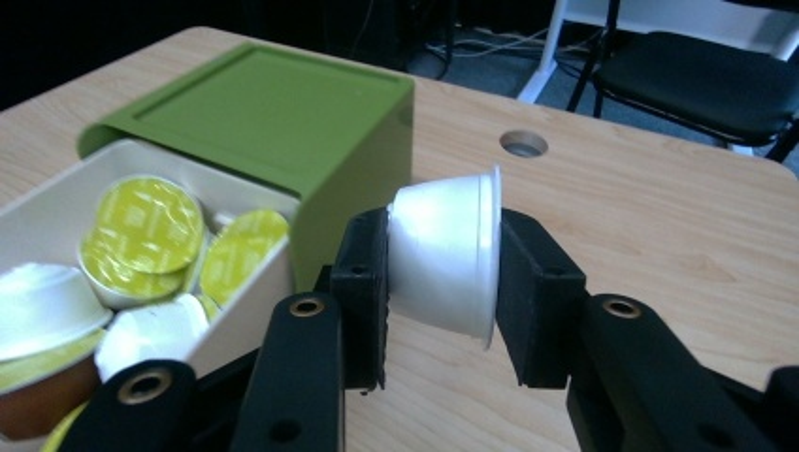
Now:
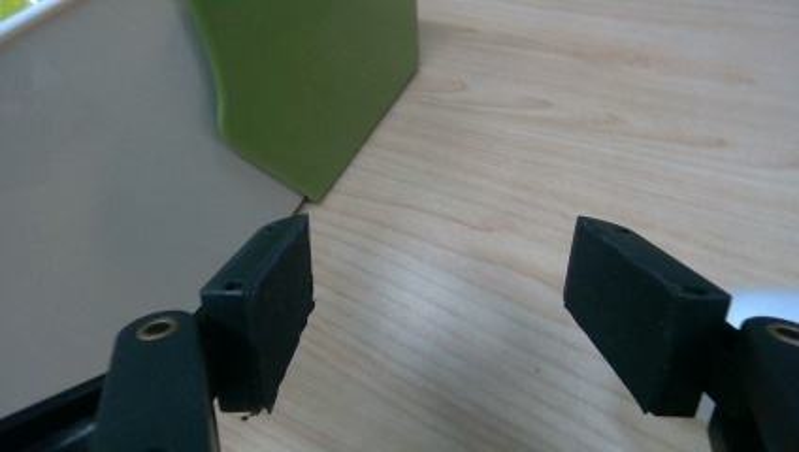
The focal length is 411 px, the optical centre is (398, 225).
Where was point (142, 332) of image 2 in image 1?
on the gripper
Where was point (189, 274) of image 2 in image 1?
hidden
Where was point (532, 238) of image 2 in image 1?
[483, 373]
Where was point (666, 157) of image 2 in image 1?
hidden
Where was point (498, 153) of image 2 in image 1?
hidden
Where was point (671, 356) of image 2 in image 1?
on the gripper
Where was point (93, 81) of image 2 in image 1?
[247, 319]
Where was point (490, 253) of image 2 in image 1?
[455, 383]
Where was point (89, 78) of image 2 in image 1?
[246, 318]
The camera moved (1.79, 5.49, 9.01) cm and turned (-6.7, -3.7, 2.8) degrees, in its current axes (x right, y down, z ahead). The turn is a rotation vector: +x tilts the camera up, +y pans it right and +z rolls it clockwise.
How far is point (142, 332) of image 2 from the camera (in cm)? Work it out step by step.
Match in image 1: it moves with the camera, so can't triangulate
Depth ≈ 6.3 cm
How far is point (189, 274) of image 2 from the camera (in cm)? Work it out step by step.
Match in image 1: hidden, so can't triangulate
Depth ≈ 14.0 cm
